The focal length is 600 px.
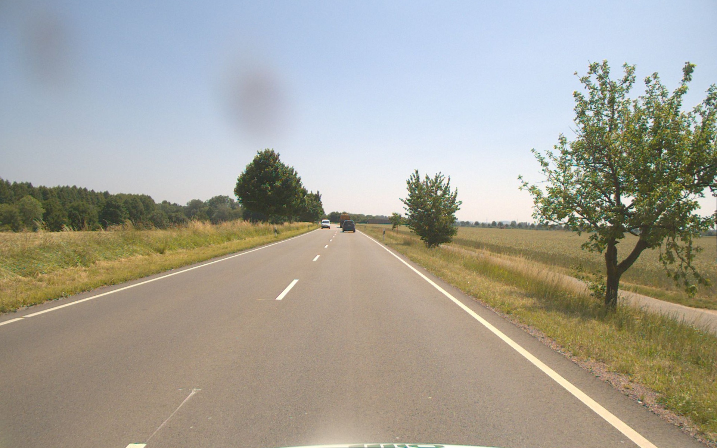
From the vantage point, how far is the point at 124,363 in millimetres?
6496

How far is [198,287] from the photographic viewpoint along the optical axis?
1397 cm

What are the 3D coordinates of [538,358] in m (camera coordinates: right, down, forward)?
(2.00, 1.52, 6.95)

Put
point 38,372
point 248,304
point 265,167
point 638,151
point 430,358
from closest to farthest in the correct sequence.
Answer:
point 38,372, point 430,358, point 248,304, point 638,151, point 265,167

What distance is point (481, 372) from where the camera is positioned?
6.25 m

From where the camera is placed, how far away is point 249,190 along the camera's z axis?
63.1m

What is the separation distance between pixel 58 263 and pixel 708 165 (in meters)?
16.2

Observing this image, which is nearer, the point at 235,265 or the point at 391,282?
the point at 391,282

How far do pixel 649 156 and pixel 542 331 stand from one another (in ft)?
19.7

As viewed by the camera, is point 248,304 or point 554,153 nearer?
point 248,304

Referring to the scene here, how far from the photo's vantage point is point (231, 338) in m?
8.01

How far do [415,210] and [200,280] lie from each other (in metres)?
29.9

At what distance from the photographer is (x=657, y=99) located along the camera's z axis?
44.1 ft

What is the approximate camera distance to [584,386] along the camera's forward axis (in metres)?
5.82

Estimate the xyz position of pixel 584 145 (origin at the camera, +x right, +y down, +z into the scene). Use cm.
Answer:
(476, -154, 1301)

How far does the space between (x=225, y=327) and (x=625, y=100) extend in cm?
964

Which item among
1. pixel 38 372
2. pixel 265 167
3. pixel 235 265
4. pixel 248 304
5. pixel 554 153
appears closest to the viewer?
pixel 38 372

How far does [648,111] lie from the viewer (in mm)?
13347

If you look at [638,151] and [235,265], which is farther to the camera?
[235,265]

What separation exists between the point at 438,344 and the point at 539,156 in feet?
29.3

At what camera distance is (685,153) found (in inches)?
507

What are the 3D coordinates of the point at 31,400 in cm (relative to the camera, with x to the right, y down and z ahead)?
(-283, 146, 513)

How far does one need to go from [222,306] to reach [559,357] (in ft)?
20.3
